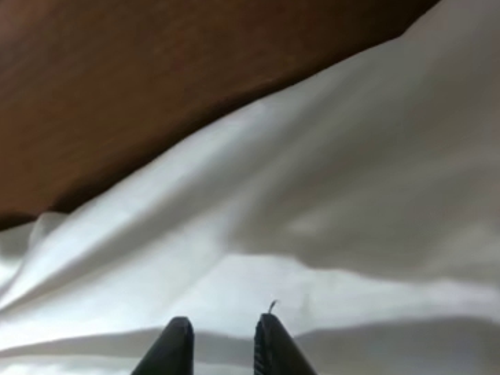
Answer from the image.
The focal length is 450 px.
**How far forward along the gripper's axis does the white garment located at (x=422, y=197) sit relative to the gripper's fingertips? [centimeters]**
approx. 3.5 centimeters

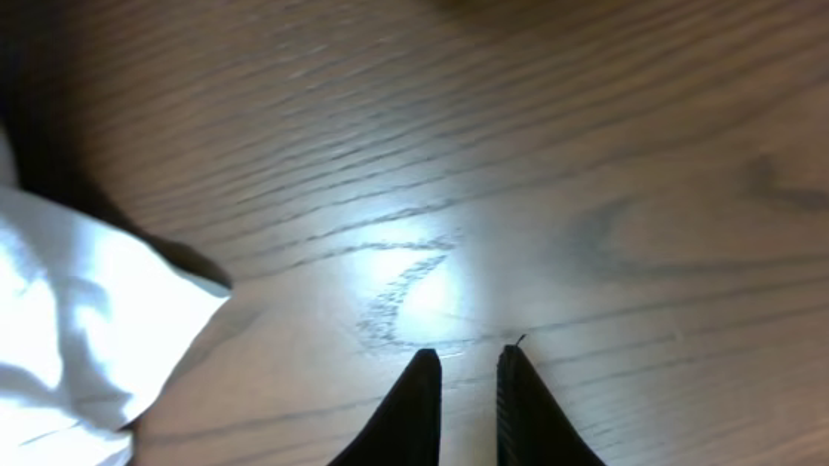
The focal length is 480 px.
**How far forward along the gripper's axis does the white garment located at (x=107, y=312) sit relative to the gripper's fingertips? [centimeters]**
approx. 9.0 centimeters

